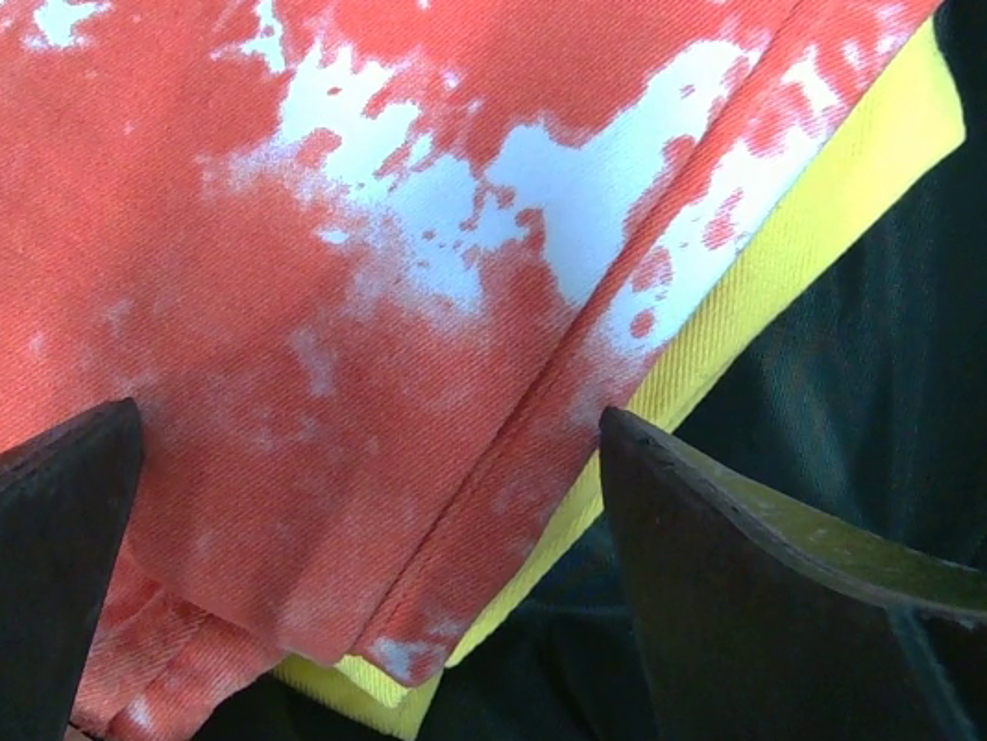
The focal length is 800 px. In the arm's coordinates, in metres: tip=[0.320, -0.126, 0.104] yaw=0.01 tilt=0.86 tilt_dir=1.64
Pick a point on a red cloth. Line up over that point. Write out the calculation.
Red cloth: at (294, 156)
Spot straight below the gripper: (366, 419)
Gap right in the picture ≈ -0.016 m
Gap up in the picture ≈ 0.051 m
Picture right, in the arm's axes = (cos(yaw), sin(yaw)) = (cos(0.01), sin(0.01)) = (1.000, 0.010)
Picture up, in the arm's axes = (-sin(yaw), cos(yaw)) = (-0.010, 1.000)
Move = gap right · picture right + gap up · picture up = -0.016 · (1.000, 0.010) + 0.051 · (-0.010, 1.000) = (-0.017, 0.051) m
Goal = tip + move = (0.320, -0.126) + (-0.017, 0.051) = (0.303, -0.075) m
Distance to move = √((-0.017)² + 0.051²) = 0.054 m
Lined up already (within 0.02 m)? 0.054 ≥ 0.02, so no
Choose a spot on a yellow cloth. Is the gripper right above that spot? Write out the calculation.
Yellow cloth: at (899, 132)
Spot straight below the gripper: (366, 419)
Gap right in the picture ≈ 0.114 m
Gap up in the picture ≈ 0.061 m
Picture right, in the arm's axes = (cos(yaw), sin(yaw)) = (cos(0.01), sin(0.01)) = (1.000, 0.010)
Picture up, in the arm's axes = (-sin(yaw), cos(yaw)) = (-0.010, 1.000)
Move = gap right · picture right + gap up · picture up = 0.114 · (1.000, 0.010) + 0.061 · (-0.010, 1.000) = (0.113, 0.062) m
Goal = tip + move = (0.320, -0.126) + (0.113, 0.062) = (0.433, -0.064) m
Distance to move = √(0.113² + 0.062²) = 0.129 m
Lined up (within 0.02 m)? 0.129 ≥ 0.02, so no
